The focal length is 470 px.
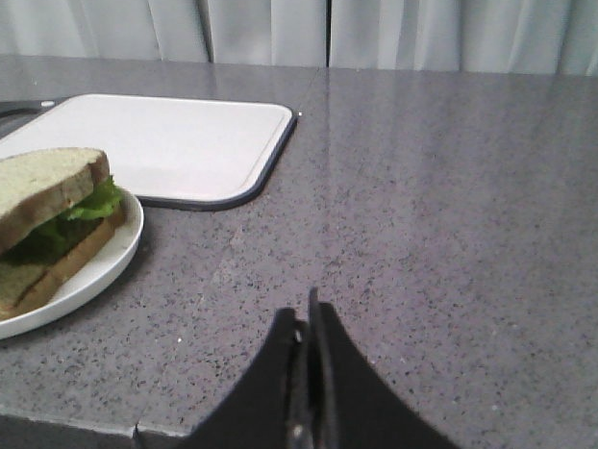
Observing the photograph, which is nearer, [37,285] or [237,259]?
[37,285]

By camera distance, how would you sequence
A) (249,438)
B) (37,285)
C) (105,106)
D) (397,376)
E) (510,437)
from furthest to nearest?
1. (105,106)
2. (37,285)
3. (397,376)
4. (510,437)
5. (249,438)

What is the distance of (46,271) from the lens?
0.315 m

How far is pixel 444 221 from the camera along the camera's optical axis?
39.0 cm

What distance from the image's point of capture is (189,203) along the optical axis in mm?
406

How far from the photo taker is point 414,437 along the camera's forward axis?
6.4 centimetres

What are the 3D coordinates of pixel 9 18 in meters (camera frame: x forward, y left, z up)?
(0.802, 0.494, 0.351)

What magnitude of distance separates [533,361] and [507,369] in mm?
18

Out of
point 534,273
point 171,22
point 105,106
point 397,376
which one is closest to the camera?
point 397,376

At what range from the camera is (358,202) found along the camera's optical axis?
416 mm

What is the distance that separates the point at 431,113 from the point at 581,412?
40.3cm

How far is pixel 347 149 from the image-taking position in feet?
1.647

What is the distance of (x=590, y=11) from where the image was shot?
63.6cm

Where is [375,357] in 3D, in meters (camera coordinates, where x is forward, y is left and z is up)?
(0.279, -0.044, -0.077)

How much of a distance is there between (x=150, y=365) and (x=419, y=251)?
0.668 ft

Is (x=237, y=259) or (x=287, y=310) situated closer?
(x=287, y=310)

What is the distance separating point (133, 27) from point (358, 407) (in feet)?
2.726

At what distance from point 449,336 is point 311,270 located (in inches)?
4.04

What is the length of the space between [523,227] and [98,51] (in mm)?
738

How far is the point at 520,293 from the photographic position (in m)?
0.319

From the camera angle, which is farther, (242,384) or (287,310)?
(287,310)

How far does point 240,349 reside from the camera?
285mm

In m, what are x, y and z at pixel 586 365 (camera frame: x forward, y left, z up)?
(0.271, -0.162, -0.079)
